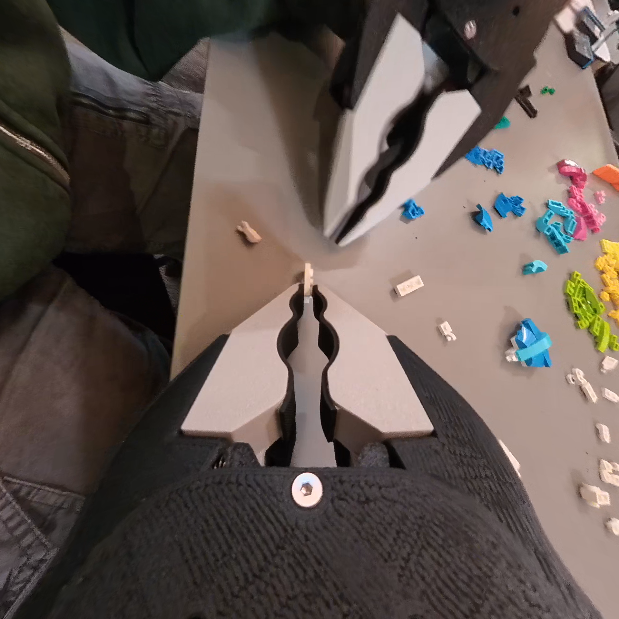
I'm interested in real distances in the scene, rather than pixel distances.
Input: Kindly provide the distance between the point at (269, 58) and the point at (453, 2).
Output: about 13.0 cm
Input: The point at (269, 58) and the point at (222, 235): which is further from the camera?
Output: the point at (269, 58)
Input: what depth is the point at (504, 218) at
Output: about 25.7 cm
Input: the depth at the point at (158, 12)?
Output: about 15.6 cm
